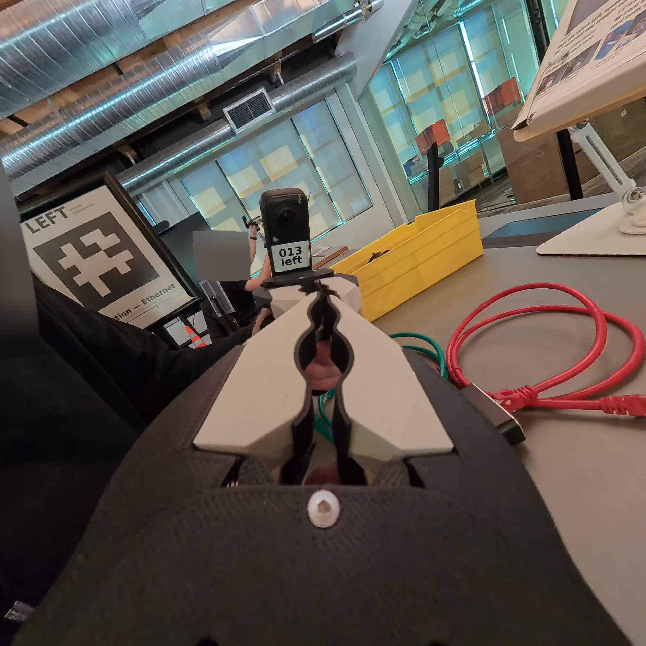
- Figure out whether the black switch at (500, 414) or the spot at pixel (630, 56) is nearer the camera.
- The black switch at (500, 414)
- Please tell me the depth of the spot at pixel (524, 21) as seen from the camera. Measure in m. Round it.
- 4.19 meters
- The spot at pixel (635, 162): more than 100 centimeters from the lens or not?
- Yes
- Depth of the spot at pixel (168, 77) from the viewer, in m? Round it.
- 2.60 meters
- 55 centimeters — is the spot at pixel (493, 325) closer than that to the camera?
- Yes
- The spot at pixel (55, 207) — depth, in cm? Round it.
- 51 centimeters
